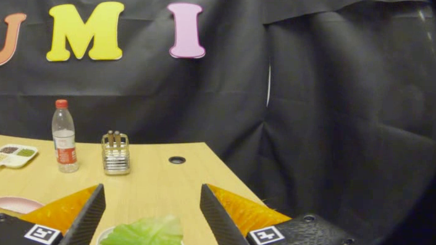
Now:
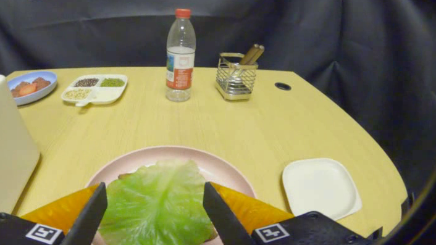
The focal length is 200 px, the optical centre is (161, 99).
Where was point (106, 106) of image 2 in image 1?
[14, 169]
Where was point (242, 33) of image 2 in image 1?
[155, 109]
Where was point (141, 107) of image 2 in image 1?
[35, 175]
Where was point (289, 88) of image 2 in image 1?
[183, 161]
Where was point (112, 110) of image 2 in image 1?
[16, 173]
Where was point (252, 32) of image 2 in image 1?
[166, 107]
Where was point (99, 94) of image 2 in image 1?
[13, 160]
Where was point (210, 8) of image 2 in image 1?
[121, 88]
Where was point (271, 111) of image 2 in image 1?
[143, 186]
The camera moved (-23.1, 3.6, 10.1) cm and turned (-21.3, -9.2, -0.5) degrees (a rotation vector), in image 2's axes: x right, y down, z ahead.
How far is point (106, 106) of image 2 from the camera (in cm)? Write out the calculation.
Match in image 1: (14, 169)
Lens distortion: too large to triangulate
Depth ≈ 44.9 cm
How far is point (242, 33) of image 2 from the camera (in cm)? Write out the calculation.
Match in image 1: (155, 109)
Lens distortion: too large to triangulate
Depth ≈ 75.9 cm
